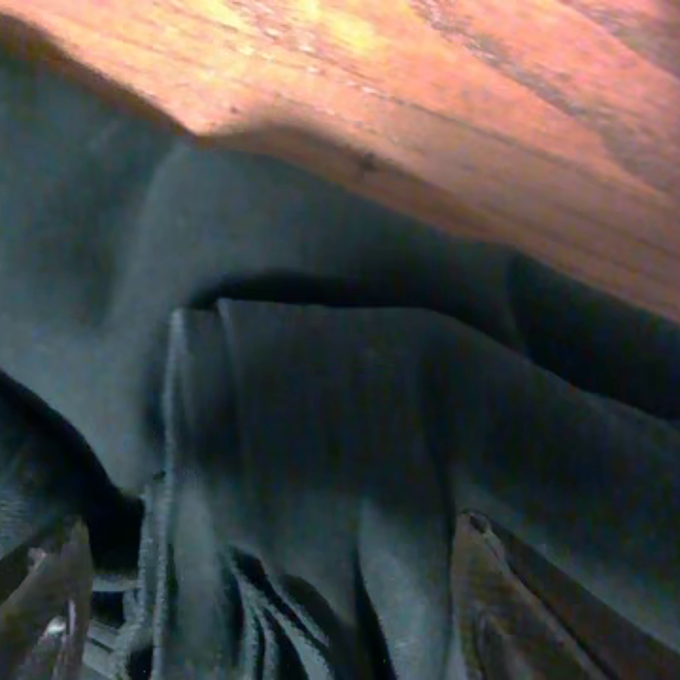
Prompt: Need to align with the dark cloth seen at (133, 337): what's my horizontal and vertical correction? Answer in a sentence.
Response: Lining the jaws up with the dark cloth seen at (133, 337) requires a translation of 2.6 cm left and 2.2 cm up.

Prompt: distance camera the dark cloth seen at (133, 337)
Answer in a sentence.
Response: The camera is separated from the dark cloth seen at (133, 337) by 11.8 cm.

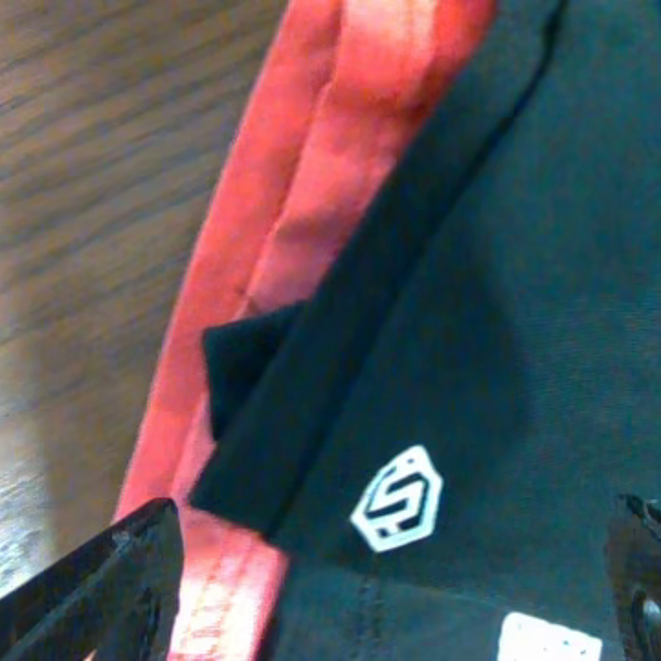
Prompt: Need to align with the black fabric seen at (647, 305): what's my horizontal and vertical correction? Answer in a sentence.
Response: Lining the jaws up with the black fabric seen at (647, 305) requires a translation of 5.4 cm right and 2.3 cm up.

Prompt: distance camera the black fabric seen at (647, 305)
Answer in a sentence.
Response: The camera is separated from the black fabric seen at (647, 305) by 12.7 cm.

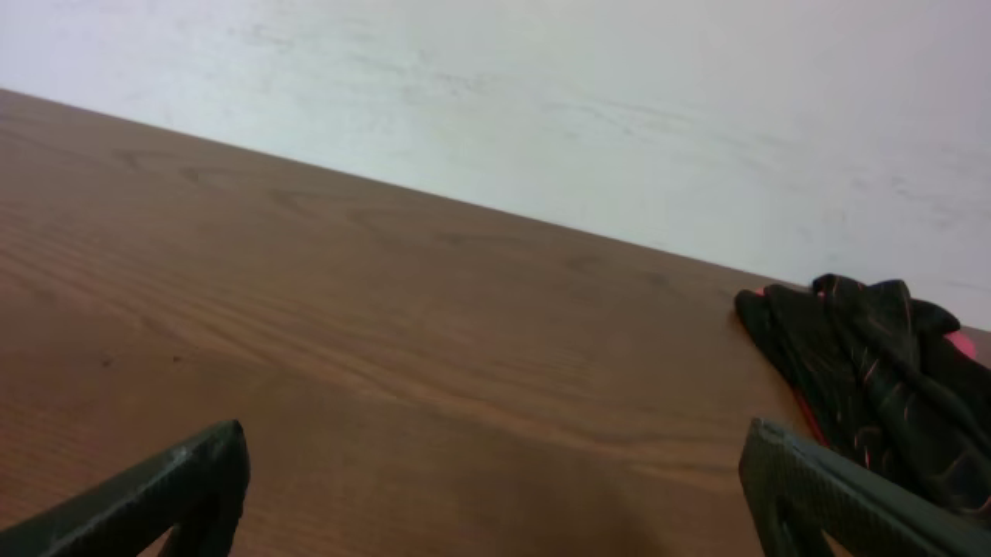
Prompt: distance camera the dark cloth seen at (889, 386)
Answer in a sentence.
Response: The camera is separated from the dark cloth seen at (889, 386) by 38.1 cm.

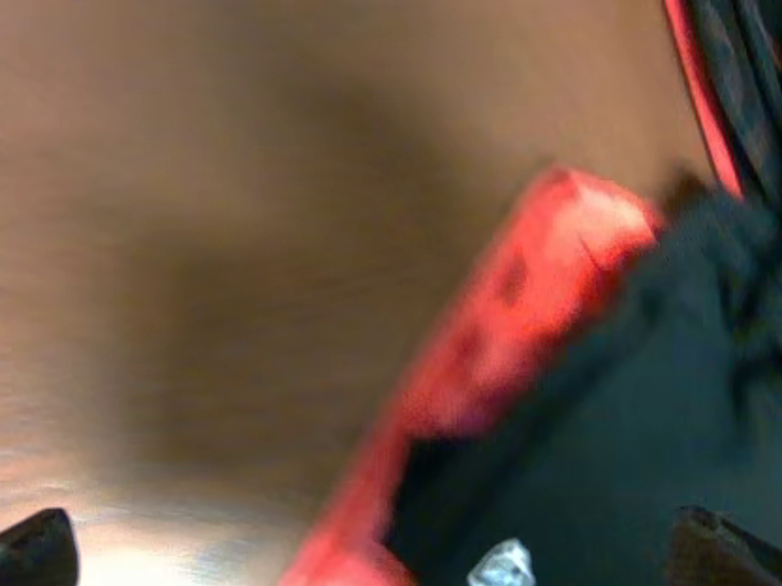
Prompt: distance camera the black fabric seen at (758, 397)
Answer in a sentence.
Response: The camera is separated from the black fabric seen at (758, 397) by 19.0 cm.

